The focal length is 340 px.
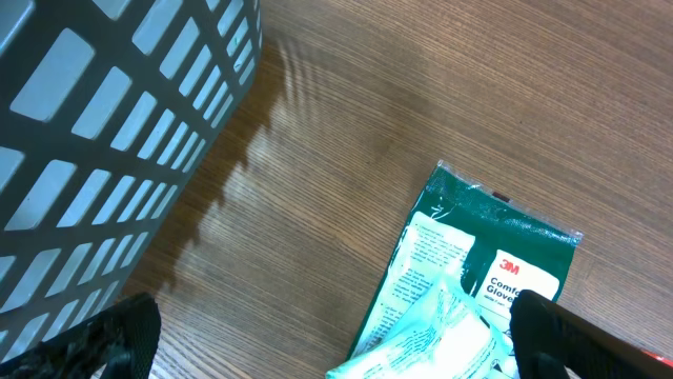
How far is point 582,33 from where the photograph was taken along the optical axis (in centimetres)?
30.9

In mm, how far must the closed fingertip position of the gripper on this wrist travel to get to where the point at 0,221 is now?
104

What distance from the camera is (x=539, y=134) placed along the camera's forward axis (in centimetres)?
29.6

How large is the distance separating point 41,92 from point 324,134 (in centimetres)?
20.9

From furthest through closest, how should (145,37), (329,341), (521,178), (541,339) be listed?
(521,178)
(329,341)
(145,37)
(541,339)

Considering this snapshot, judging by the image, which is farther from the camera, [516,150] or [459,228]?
[516,150]

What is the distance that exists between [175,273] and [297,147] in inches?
5.51

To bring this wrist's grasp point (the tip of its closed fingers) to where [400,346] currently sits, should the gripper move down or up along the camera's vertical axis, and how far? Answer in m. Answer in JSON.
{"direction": "down", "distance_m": 0.074}

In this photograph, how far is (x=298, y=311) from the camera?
10.68 inches

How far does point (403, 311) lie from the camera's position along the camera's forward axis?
26.1 centimetres

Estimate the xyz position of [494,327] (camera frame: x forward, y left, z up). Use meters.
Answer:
(0.239, -0.110, -0.097)

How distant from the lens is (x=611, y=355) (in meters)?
0.063

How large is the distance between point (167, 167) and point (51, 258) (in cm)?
7.5

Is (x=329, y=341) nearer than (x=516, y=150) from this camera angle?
Yes

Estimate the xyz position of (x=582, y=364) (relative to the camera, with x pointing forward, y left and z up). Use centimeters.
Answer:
(6.7, -4.8, -3.4)

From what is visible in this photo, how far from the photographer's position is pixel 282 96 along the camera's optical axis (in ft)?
0.951

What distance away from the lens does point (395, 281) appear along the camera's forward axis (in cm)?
26.6

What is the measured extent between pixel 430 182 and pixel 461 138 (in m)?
0.049

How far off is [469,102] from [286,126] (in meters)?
0.160

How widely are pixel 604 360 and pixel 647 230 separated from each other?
12.39 inches

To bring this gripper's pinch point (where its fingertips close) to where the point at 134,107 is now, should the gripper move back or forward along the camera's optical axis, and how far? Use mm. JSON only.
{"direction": "forward", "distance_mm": 39}

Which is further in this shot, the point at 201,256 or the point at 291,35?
the point at 291,35

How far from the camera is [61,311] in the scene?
0.554 ft

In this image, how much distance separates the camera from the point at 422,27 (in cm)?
30.3

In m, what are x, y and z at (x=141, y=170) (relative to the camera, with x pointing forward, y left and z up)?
(0.168, 0.098, 0.010)

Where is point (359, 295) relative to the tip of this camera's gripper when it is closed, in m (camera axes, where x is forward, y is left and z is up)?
(0.179, -0.018, -0.051)

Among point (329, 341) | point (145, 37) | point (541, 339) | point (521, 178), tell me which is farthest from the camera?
point (521, 178)
